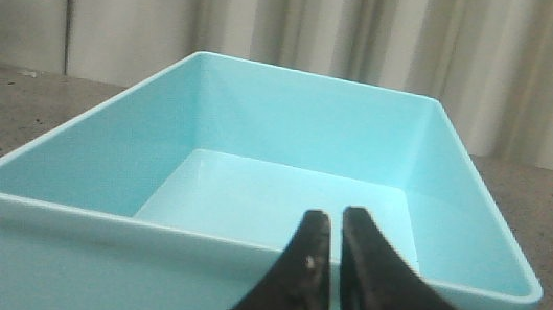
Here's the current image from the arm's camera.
Give the vertical distance between the gripper's pointing direction and the blue box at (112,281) in the hand-mounted camera view. Reply in plain English.
Moving 6.7 centimetres down aligns it.
Is the blue box to the gripper's left or to its right? Reply in plain English.
Pretty sure it's left.
Moving forward 10 centimetres along where it's aimed, does the hand stay short of the blue box? (Y/N)
N
